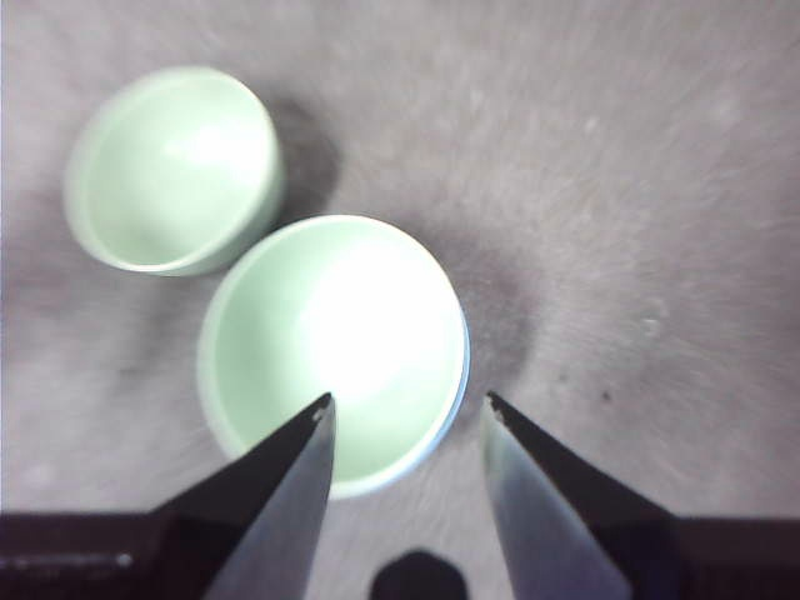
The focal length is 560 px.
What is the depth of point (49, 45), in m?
0.484
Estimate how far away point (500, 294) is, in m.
0.334
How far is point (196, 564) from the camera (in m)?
0.062
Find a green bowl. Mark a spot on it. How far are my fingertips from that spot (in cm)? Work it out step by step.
Where the fingertips would meet: at (409, 406), depth ≈ 13.4 cm
Green bowl: at (340, 306), depth ≈ 34.2 cm
Ahead = object depth - fingertip depth = 34.2 - 13.4 = 20.8 cm
Right of the fingertips ≈ -4.2 cm
Down from the fingertips ≈ -2.1 cm
Distance = sqrt(ahead^2 + right^2 + down^2) = sqrt(20.8^2 + (-4.2)^2 + (-2.1)^2) = 21.3 cm
